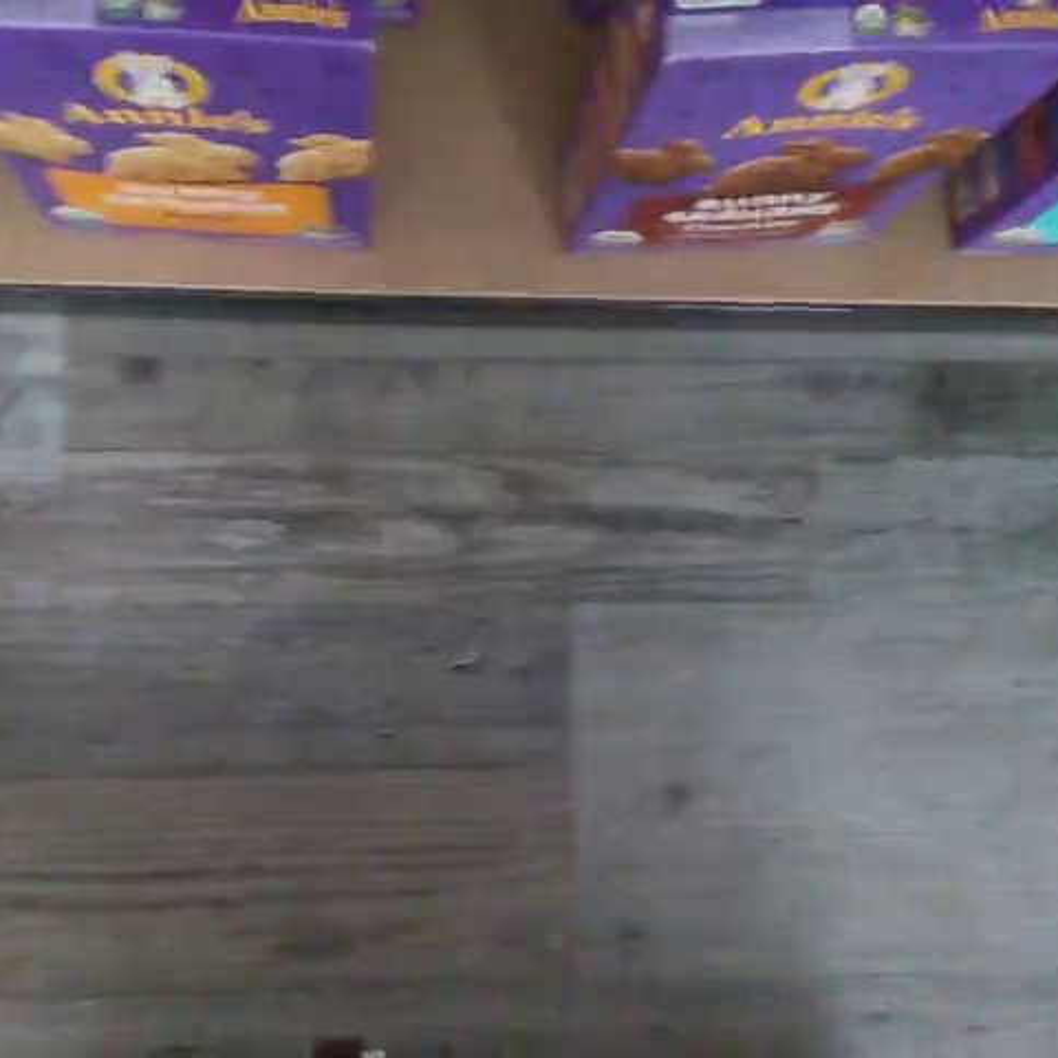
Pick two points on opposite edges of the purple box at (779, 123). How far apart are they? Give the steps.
Physical size: about 15.5 cm
Opposite edges: (578, 123), (1001, 123)
Size in pixels = 1001 - 578 = 423 px
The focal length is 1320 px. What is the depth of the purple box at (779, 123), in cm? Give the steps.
Depth = focal length * physical size / size in pixels = 1320 * 15.5 / 423 = 48.4 cm
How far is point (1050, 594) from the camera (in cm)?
67.8
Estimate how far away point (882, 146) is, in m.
0.486
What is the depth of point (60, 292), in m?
0.593
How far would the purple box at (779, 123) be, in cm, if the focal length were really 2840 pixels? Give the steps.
Depth = focal length * physical size / size in pixels = 2840 * 15.5 / 423 = 104.1 cm
